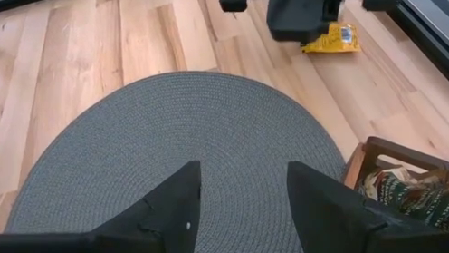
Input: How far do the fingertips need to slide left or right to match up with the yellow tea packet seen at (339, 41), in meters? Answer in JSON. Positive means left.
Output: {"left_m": -0.147}
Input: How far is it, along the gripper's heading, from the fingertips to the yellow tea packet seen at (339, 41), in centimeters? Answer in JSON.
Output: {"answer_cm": 30.1}
